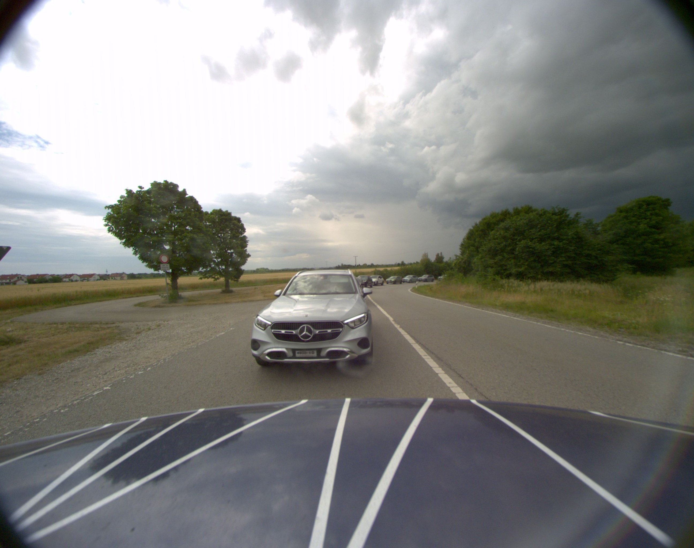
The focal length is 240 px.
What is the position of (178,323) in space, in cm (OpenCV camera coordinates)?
(-652, 181, 934)

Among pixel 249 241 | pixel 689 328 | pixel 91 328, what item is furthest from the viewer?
pixel 249 241

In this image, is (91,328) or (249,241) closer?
(91,328)

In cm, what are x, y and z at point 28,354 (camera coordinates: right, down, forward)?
(-797, 195, 607)

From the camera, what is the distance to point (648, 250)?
30.5m

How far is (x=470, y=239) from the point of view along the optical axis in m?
30.3

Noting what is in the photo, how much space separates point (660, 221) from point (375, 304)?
41.0 m

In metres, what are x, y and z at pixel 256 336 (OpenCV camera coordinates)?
(-1.34, 0.88, 3.58)

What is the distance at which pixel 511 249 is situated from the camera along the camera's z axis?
62.3ft

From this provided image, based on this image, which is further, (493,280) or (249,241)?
(249,241)

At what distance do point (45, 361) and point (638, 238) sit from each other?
49.9 meters

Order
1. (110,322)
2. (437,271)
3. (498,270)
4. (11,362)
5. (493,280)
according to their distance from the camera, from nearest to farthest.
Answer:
(11,362), (110,322), (493,280), (498,270), (437,271)

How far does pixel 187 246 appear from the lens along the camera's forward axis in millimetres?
20004

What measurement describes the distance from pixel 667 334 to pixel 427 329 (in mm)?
5518

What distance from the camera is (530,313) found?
9453mm

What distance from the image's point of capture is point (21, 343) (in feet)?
23.2

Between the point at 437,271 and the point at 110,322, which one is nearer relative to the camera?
the point at 110,322

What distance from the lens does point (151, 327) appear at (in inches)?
357

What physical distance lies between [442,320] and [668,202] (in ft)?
146

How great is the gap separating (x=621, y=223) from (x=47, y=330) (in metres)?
51.9

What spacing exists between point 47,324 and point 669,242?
178ft

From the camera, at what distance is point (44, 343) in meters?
7.18

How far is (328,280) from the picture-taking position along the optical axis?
205 inches
